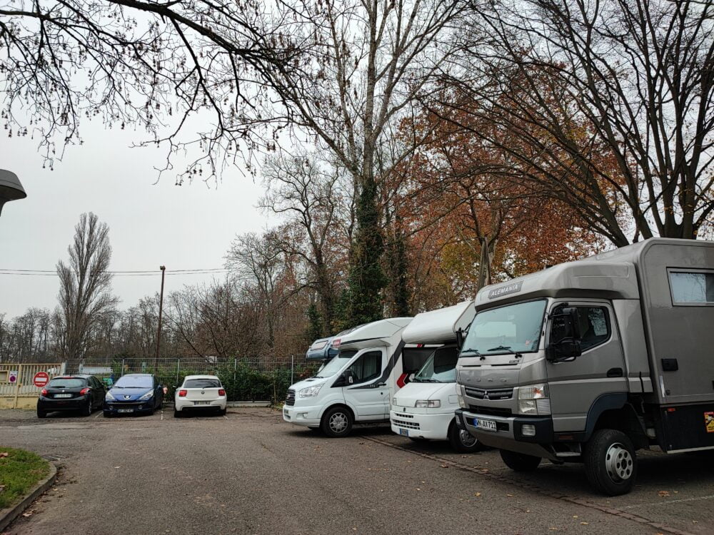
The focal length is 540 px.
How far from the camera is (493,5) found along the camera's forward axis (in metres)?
10.6

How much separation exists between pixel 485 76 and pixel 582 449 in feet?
25.9

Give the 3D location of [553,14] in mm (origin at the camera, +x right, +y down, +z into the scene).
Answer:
(4034, -5191, 10984)

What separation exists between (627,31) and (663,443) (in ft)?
27.1

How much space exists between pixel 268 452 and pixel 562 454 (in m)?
5.78

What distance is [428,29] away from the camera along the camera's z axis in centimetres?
2122

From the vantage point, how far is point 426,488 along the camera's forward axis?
7.52 meters

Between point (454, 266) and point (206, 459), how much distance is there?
30.4 m

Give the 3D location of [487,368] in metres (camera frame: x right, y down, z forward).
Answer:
(1.88, 1.46, 7.73)

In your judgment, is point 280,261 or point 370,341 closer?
point 370,341

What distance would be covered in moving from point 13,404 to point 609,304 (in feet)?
73.9

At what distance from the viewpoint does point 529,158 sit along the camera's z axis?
13438 mm

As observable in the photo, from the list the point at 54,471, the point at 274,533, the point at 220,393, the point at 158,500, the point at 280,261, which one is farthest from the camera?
the point at 280,261

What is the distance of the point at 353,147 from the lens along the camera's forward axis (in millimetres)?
20234

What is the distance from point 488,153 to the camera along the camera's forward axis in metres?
13.5

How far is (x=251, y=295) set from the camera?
3475 centimetres

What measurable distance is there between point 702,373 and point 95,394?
63.6ft

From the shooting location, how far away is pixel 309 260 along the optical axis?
117ft

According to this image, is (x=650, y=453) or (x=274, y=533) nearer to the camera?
(x=274, y=533)

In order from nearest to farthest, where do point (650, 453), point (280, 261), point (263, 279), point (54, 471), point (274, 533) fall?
point (274, 533)
point (54, 471)
point (650, 453)
point (280, 261)
point (263, 279)

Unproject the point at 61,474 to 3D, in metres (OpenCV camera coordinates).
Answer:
(-4.67, 3.27, 8.45)

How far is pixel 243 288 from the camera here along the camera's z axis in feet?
133

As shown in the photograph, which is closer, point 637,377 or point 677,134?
point 637,377
